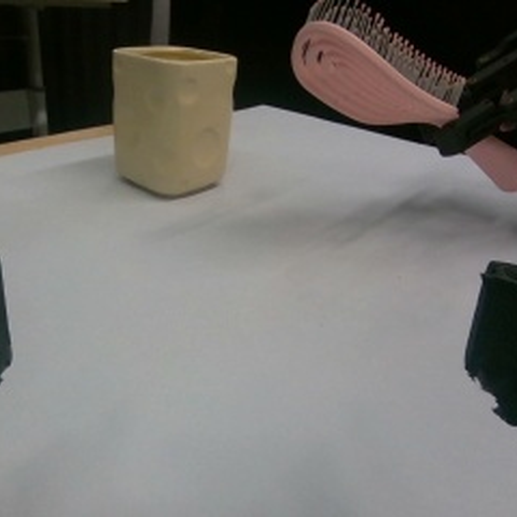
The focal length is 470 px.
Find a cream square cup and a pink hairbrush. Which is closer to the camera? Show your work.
Cream square cup: pixel (173, 80), depth ≈ 34.5 cm
Pink hairbrush: pixel (360, 67), depth ≈ 28.4 cm
Depths: 28.4 < 34.5
Closer to the camera: pink hairbrush
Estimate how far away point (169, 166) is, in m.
0.38
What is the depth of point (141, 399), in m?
0.21
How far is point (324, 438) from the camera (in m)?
0.20
